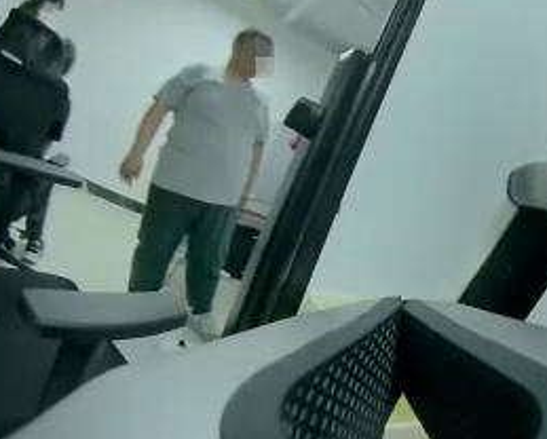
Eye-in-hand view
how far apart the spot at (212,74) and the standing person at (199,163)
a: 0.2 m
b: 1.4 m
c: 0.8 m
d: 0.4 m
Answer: d
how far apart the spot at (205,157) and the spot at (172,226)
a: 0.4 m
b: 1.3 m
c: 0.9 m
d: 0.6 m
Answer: a
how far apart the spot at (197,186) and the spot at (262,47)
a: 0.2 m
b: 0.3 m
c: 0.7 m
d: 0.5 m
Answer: c
